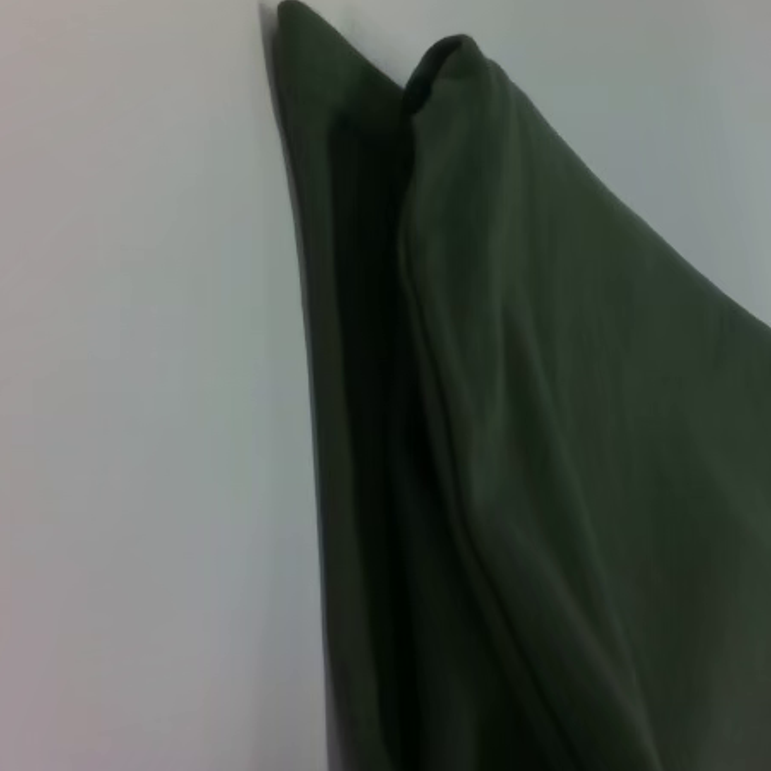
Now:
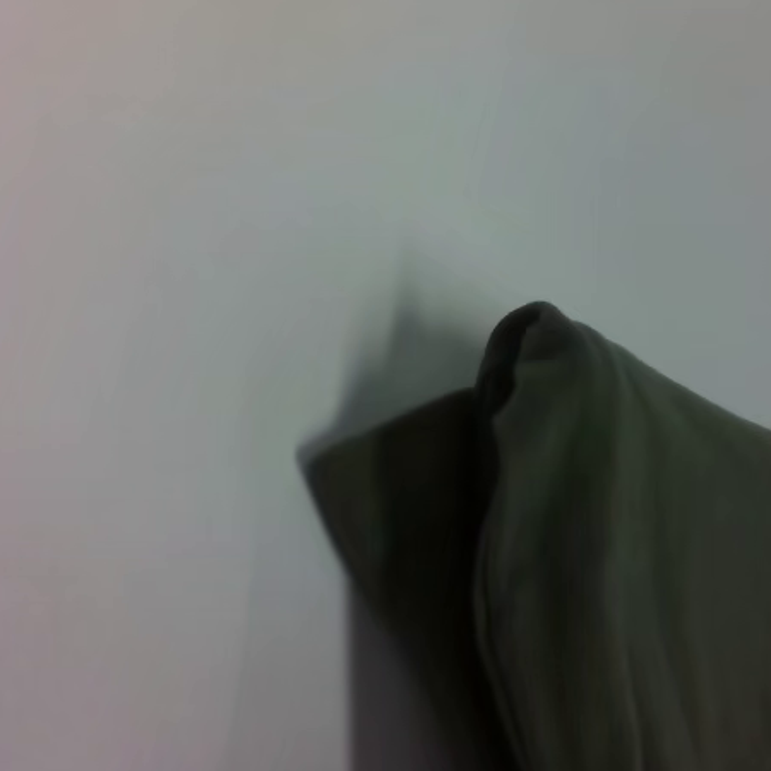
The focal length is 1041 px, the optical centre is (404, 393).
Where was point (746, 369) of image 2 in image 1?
[601, 171]
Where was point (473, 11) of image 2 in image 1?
out of view
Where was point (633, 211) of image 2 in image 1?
[509, 21]
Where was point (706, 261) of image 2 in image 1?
[567, 77]
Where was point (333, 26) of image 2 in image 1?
out of view
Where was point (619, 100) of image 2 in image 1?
out of view
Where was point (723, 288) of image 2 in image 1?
[581, 102]
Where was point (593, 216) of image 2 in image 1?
[478, 18]
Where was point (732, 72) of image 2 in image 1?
out of view
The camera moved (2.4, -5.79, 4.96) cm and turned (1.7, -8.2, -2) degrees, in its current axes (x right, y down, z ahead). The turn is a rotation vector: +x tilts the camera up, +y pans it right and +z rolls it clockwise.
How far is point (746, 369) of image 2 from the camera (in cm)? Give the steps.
Same point in image 1: (601, 171)
Lens distortion: small
Without the rotation = (601, 171) rotated by (-1.7, 8.2, 2) degrees = (767, 205)
Shift in y = 205 - 369 = -164 px
Pixels from centre = 205 - 393 = -188 px
Depth = (focal length * move down - pixels from centre * move ahead) / shift = (1041 * (-5.79) - (-188) * 4.96) / (-164) = (-6027.39 - (-932.48)) / (-164) = -5094.91 / (-164) = 31.1 cm
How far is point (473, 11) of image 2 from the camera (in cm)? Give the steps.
Same point in image 1: out of view, so can't triangulate
Depth by eye ~ 24.4 cm
